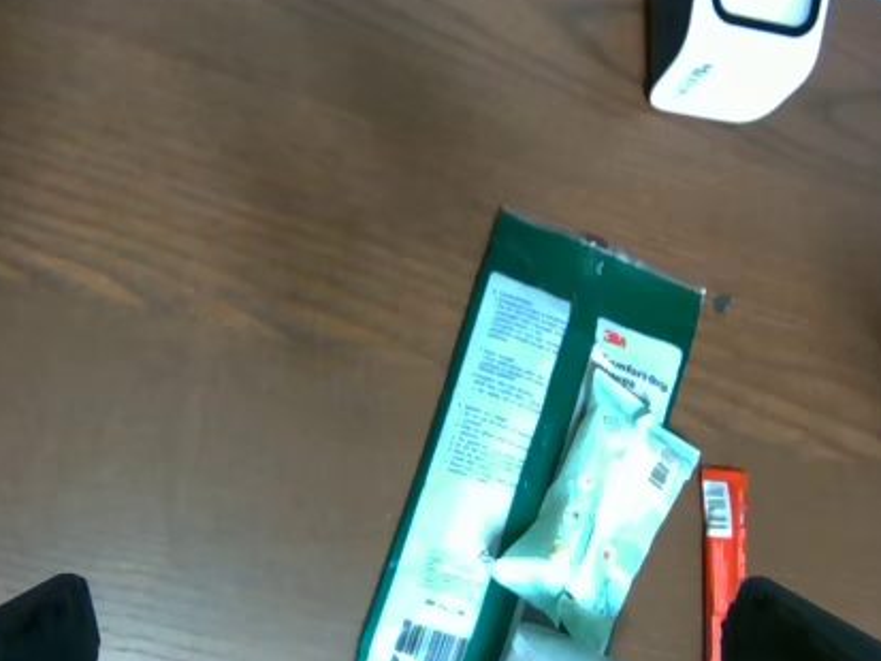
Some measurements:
Would you say the packet at pixel <572, 561> is left or right of the gripper?
=> right
Shift the hand to face the barcode at pixel <429, 649>: how much over and up or down? Report lengths in mm.
=> 14 millimetres to the right / 216 millimetres down
